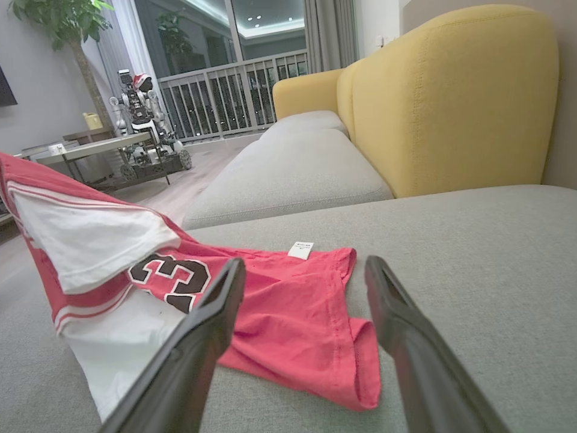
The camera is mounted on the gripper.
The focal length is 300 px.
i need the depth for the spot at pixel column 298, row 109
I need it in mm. 2999mm.
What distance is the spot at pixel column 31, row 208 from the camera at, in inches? 11.8in.
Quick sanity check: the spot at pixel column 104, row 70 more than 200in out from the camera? No.
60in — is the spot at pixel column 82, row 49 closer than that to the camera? No.
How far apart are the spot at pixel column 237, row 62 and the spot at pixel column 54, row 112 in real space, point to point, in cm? 216.8cm.
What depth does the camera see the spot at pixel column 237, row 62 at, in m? 4.051m.
